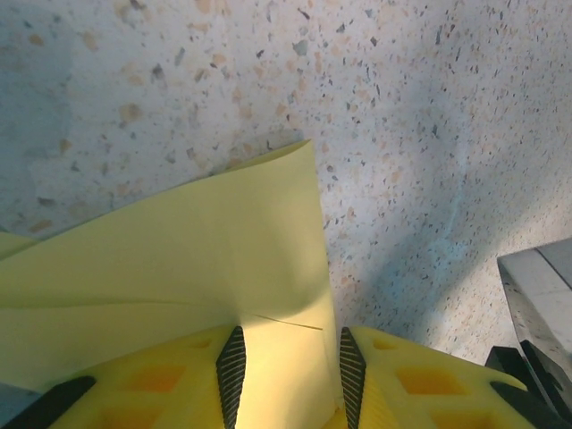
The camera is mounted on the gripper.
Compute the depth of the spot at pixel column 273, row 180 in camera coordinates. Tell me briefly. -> About 0.085 metres from the camera.
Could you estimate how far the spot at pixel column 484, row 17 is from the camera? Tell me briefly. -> The depth is 0.133 metres.
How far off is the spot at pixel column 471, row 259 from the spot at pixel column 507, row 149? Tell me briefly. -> It's about 0.062 metres.
